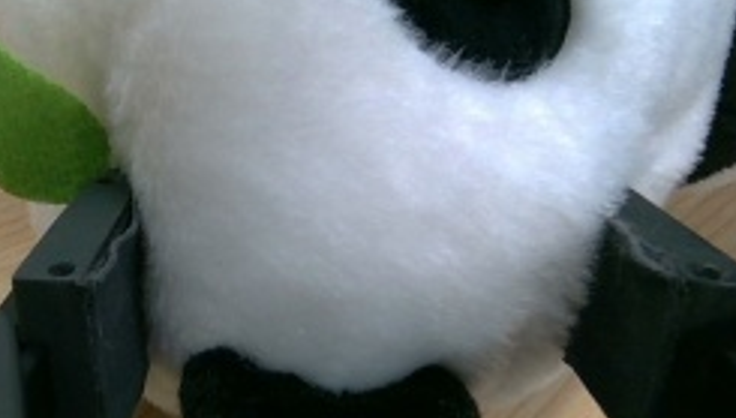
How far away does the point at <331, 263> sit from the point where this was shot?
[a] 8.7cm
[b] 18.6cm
a
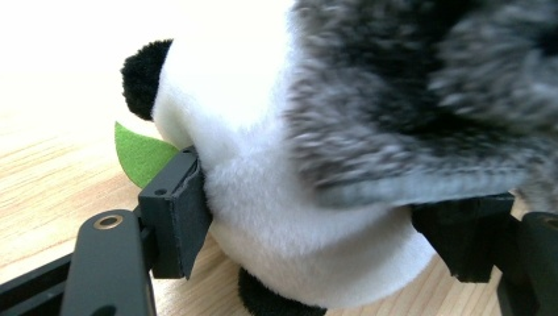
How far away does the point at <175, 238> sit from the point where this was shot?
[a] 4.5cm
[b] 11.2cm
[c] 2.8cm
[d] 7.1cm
d
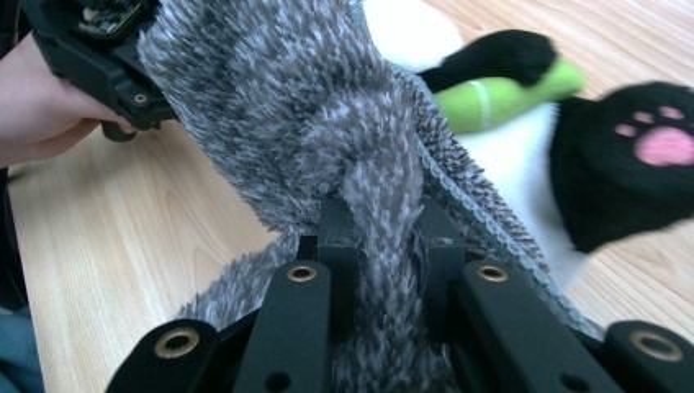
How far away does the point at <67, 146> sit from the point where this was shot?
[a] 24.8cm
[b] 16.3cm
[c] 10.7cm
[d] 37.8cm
a
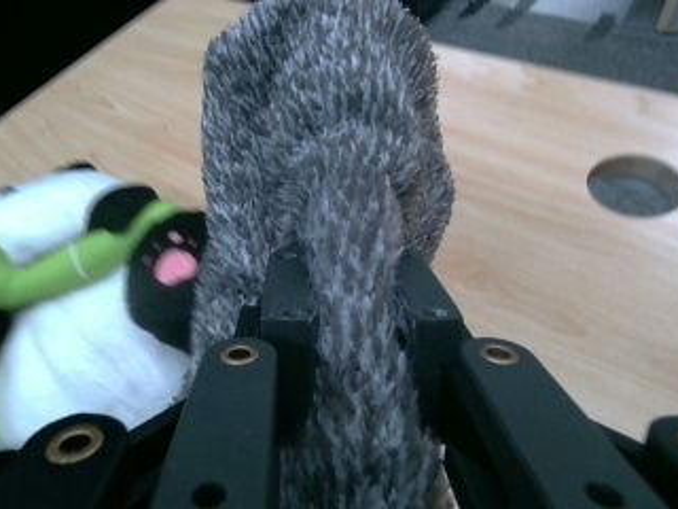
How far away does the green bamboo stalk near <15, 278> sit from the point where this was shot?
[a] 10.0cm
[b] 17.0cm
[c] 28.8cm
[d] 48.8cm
b
